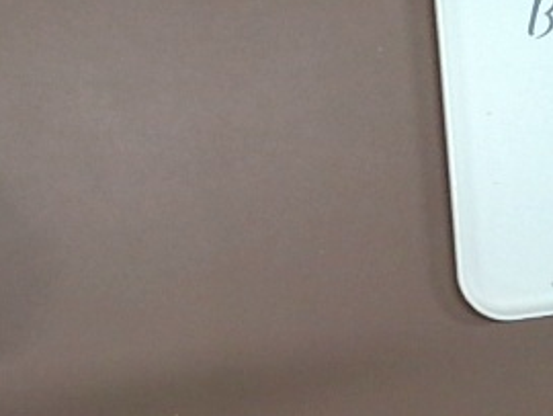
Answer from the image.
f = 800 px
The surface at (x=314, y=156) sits 54 centimetres from the camera.
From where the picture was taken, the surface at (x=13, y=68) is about 51 centimetres away.
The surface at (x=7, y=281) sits 50 centimetres from the camera.
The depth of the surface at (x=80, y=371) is 51 centimetres.
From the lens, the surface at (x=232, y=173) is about 53 centimetres away.
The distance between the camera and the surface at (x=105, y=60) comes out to 52 centimetres.
